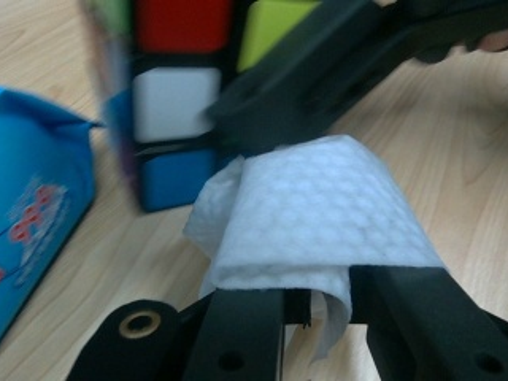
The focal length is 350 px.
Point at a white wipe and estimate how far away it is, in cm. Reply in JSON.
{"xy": [300, 215], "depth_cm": 7.4}
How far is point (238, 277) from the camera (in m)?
0.067
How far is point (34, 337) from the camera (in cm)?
12.4
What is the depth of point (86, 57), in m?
0.213
